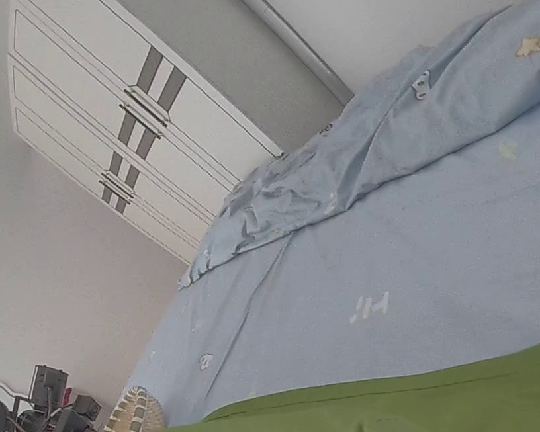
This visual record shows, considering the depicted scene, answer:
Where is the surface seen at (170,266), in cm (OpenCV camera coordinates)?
(-78.0, 36.5, 272.2)

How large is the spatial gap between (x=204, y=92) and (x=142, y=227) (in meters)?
1.472

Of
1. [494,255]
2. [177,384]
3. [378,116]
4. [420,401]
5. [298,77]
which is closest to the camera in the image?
[420,401]

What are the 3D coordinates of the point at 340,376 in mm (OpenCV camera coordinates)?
(59, 146, 288)

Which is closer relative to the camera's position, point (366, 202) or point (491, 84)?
point (491, 84)

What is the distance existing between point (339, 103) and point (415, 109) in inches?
48.74

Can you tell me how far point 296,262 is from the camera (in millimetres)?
570

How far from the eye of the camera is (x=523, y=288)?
0.188 meters

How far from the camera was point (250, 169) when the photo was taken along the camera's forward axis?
1548 millimetres

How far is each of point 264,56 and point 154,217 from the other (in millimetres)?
1302

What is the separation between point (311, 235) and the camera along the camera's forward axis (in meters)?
0.598

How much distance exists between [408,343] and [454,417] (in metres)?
0.086

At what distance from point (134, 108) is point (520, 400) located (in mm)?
1757

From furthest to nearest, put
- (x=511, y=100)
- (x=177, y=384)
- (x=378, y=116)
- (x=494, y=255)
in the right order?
(x=177, y=384) → (x=378, y=116) → (x=511, y=100) → (x=494, y=255)

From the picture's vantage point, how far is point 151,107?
1.544 m

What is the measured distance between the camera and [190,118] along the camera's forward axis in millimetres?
1483

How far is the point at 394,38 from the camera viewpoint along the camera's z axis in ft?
4.357

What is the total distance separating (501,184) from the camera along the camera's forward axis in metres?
0.284

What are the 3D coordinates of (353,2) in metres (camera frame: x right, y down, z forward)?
(0.281, -0.887, 1.319)

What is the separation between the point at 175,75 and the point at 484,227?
133.9cm

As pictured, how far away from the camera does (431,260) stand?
29.3cm

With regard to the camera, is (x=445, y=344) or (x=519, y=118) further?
(x=519, y=118)
